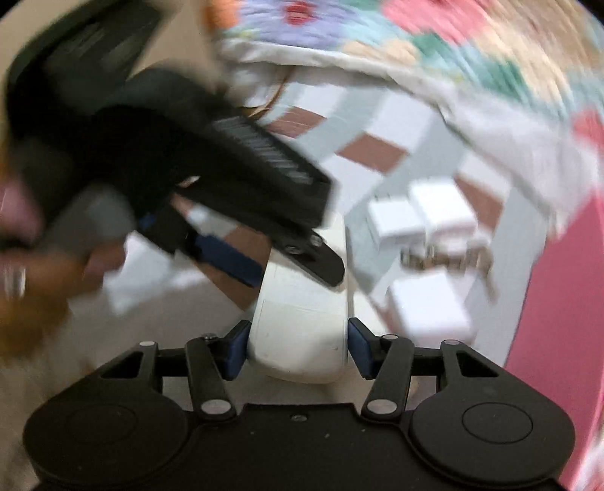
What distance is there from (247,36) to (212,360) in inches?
16.77

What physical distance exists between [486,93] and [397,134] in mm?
136

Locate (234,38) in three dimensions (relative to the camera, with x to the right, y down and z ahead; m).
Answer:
(-0.094, -0.331, 0.311)

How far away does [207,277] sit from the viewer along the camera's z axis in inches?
9.30

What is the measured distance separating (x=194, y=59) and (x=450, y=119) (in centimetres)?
35.4

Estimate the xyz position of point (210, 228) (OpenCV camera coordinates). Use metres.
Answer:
(-0.088, -0.033, 0.270)

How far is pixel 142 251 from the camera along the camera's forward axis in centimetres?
26.3

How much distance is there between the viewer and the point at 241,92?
413 millimetres

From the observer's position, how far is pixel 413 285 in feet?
0.601

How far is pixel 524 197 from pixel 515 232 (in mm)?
67

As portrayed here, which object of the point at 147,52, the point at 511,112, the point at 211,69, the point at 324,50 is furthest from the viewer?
the point at 211,69

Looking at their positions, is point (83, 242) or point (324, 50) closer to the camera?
point (83, 242)

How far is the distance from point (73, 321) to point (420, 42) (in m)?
0.514

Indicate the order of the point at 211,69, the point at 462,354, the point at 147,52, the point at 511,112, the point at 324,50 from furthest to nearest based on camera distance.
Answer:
the point at 211,69, the point at 324,50, the point at 147,52, the point at 511,112, the point at 462,354

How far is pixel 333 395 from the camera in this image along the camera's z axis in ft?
0.568

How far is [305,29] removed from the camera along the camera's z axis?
286 mm

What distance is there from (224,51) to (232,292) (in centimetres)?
37.4

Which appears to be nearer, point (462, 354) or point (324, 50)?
point (462, 354)

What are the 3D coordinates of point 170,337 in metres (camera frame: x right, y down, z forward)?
(-0.103, 0.062, 0.206)

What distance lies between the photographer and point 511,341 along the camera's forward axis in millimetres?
172

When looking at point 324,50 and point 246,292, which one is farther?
point 324,50

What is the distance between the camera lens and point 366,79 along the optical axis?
32.5 centimetres

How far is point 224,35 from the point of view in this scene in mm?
309
